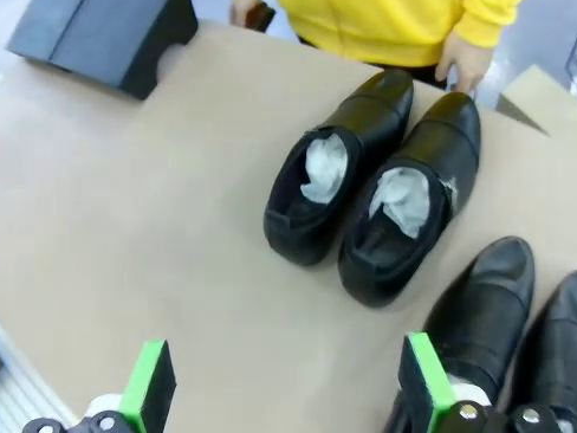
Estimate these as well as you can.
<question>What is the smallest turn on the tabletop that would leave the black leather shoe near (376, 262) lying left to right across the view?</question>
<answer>53 degrees</answer>
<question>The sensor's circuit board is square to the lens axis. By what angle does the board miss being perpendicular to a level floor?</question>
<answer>64 degrees</answer>
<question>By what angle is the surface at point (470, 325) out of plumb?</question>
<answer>53 degrees</answer>
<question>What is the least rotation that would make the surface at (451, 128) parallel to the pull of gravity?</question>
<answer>70 degrees</answer>
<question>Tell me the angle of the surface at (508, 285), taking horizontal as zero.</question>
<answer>18 degrees</answer>
